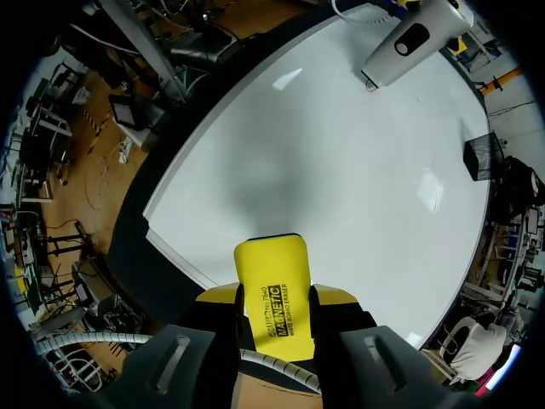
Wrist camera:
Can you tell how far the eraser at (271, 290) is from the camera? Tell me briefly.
The distance between the lens and the eraser at (271, 290) is 10.1 cm.
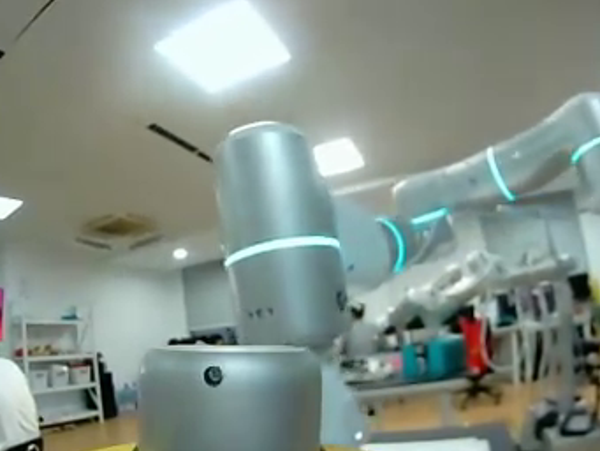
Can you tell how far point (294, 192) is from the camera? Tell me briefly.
The distance between the lens and point (294, 192) is 29.6 cm.
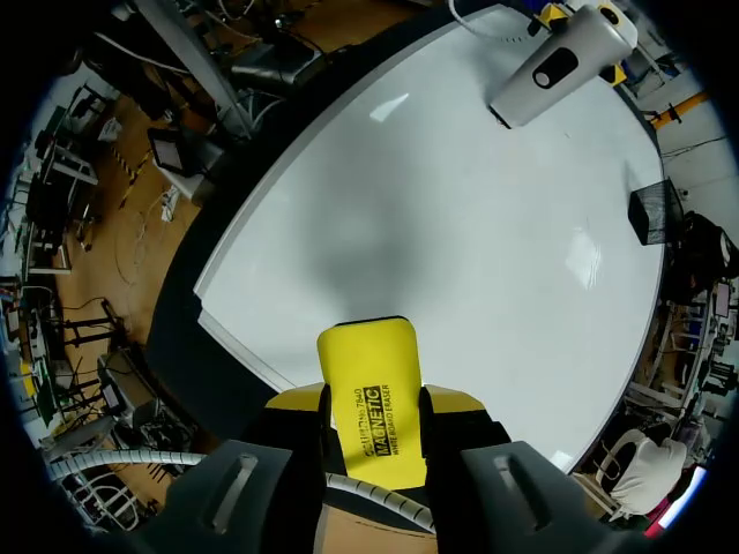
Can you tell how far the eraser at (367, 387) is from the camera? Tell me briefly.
The distance between the lens and the eraser at (367, 387) is 10.1 cm.
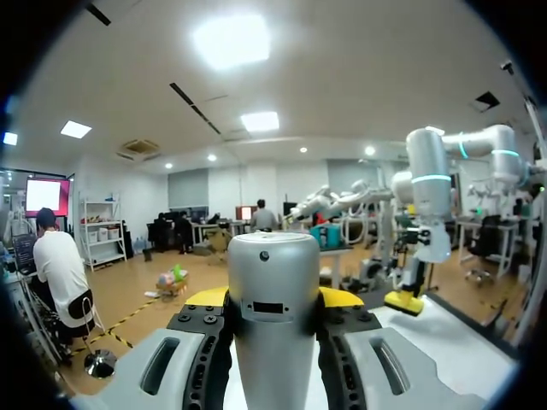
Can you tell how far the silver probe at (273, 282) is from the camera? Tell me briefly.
The distance between the lens and the silver probe at (273, 282) is 7.3 cm.
